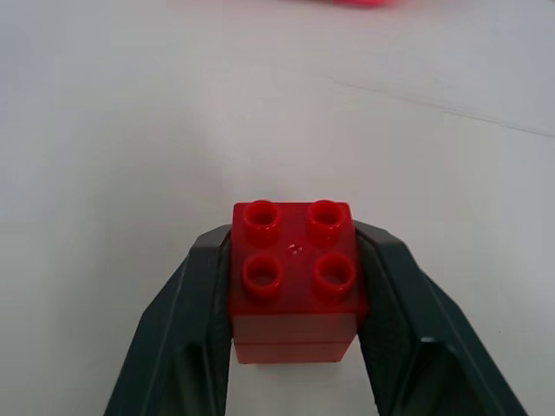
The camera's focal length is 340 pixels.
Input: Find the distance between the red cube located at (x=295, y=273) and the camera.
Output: about 0.075 m
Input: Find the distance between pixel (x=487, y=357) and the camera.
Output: about 0.058 m
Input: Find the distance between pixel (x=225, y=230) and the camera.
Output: about 0.082 m
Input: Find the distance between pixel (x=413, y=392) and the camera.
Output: about 0.061 m
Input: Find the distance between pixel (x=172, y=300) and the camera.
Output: about 0.062 m
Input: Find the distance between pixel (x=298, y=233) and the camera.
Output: about 0.080 m
